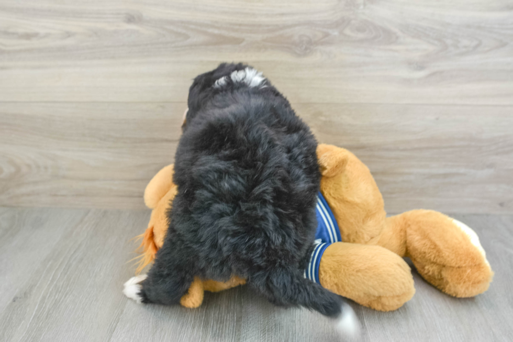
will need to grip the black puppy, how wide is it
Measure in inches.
6.3 in

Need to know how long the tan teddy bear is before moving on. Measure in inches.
Roughly 18.9 in.

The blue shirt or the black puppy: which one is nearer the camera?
Closer: the black puppy

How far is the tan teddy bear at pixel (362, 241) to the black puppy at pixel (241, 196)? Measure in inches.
Roughly 9.1 in.

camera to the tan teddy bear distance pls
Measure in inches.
22.1 in.

